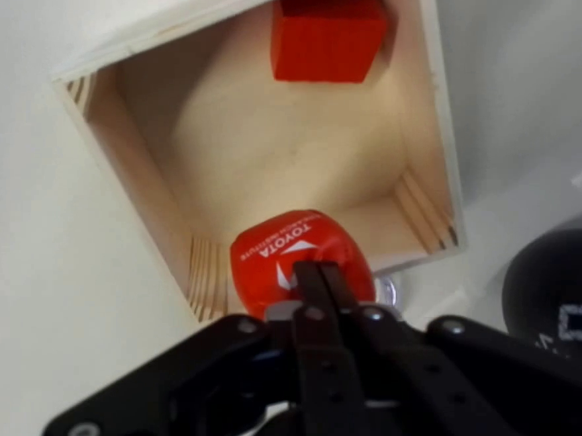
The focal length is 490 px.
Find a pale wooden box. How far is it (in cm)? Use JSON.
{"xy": [229, 147], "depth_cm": 24.9}
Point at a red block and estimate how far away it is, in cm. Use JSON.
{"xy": [329, 31], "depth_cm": 18.8}
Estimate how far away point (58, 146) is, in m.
0.250
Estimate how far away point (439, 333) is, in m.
0.118
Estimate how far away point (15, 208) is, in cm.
27.0
